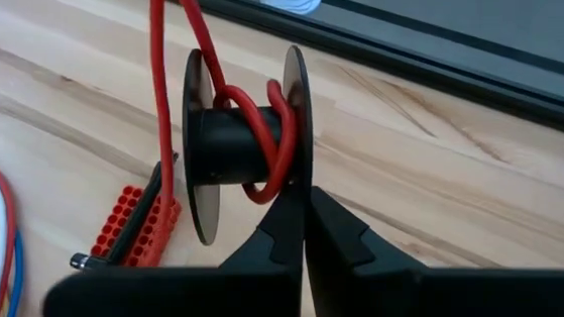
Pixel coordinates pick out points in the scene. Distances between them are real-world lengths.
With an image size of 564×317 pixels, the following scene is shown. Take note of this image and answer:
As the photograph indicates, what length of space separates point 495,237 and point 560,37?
1.76m

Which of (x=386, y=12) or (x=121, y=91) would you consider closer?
(x=121, y=91)

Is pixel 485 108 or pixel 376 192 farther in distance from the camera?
pixel 485 108

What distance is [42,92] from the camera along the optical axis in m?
0.31

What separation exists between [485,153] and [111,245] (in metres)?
0.30

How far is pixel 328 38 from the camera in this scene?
0.32 metres

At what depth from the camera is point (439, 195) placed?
266 mm

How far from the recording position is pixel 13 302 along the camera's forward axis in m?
0.22

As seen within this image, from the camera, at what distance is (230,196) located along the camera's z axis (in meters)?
0.26

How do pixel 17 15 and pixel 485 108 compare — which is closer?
pixel 485 108

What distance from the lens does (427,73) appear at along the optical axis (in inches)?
12.10

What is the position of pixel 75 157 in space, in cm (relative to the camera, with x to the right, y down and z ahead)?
(-18.1, 0.0, 27.9)

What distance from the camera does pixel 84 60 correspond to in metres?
0.33

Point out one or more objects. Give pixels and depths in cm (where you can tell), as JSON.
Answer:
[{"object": "small black spool", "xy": [240, 148], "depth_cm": 11.1}, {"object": "thin red wire", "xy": [159, 79]}]

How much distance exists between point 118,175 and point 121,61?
0.13 m

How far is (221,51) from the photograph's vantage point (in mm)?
337

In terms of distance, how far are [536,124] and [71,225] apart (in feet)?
1.33

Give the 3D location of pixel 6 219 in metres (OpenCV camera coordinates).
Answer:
(-0.214, 0.048, 0.247)
